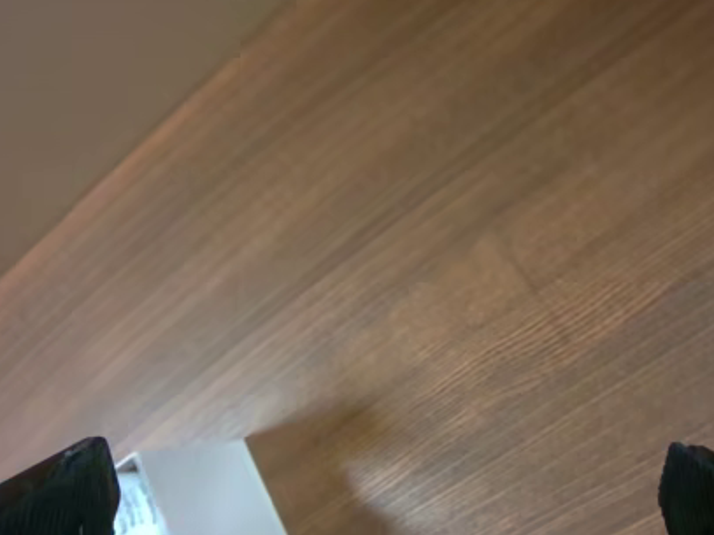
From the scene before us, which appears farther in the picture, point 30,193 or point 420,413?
point 30,193

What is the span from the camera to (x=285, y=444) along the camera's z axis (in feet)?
1.373

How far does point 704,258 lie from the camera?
12.59 inches

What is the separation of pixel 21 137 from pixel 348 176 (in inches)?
10.87

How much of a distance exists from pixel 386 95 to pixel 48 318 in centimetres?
37.8

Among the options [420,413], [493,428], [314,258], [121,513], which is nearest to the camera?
[121,513]

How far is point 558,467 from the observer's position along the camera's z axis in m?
0.334

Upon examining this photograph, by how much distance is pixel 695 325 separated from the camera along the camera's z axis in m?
0.315

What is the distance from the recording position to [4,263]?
1.936ft

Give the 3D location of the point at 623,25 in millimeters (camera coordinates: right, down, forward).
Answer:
(181, -165, 368)

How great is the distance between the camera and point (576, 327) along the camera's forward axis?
1.131 ft

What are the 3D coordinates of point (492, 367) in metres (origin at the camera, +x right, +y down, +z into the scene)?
(0.088, 0.064, 0.363)

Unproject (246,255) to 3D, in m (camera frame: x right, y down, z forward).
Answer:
(-0.088, -0.010, 0.469)

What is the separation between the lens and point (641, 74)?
0.357m

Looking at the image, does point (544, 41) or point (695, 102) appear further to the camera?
point (544, 41)

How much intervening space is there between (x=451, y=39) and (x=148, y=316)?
338 millimetres

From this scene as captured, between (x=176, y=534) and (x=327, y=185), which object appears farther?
(x=327, y=185)

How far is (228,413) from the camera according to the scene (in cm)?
44.5

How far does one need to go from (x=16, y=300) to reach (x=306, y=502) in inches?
14.56

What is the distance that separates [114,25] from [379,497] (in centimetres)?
40.2

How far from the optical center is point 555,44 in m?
0.387

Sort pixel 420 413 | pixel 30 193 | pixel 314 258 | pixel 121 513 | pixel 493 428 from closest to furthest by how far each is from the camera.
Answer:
pixel 121 513, pixel 493 428, pixel 420 413, pixel 314 258, pixel 30 193

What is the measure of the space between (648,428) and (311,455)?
223 millimetres
